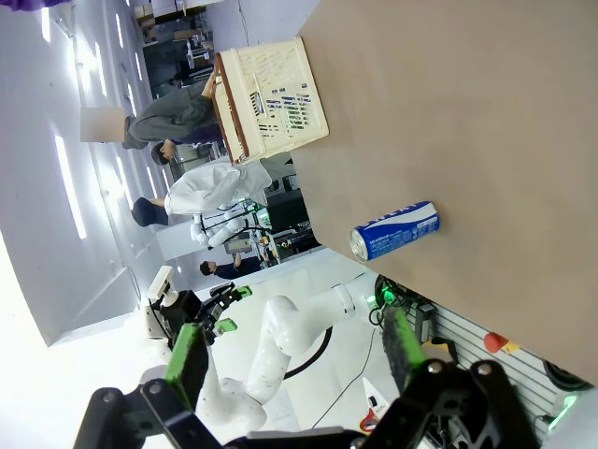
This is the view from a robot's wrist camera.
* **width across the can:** 0.052 m
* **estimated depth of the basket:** 0.713 m
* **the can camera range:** 0.460 m
